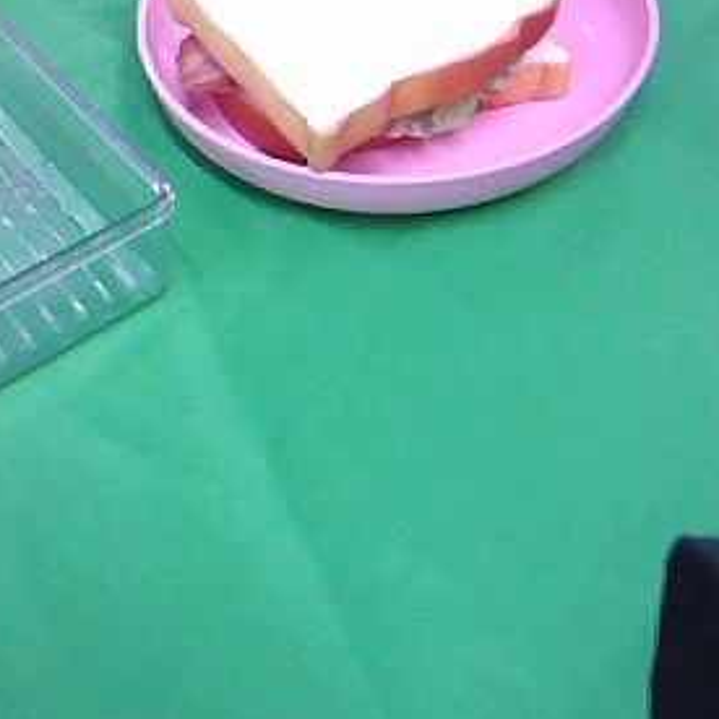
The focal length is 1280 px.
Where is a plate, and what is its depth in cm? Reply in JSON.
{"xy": [506, 147], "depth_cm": 50.4}
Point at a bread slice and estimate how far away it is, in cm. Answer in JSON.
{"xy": [373, 14], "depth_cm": 49.7}
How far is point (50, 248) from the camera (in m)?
0.49
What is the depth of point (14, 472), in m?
0.42
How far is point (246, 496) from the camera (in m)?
0.41
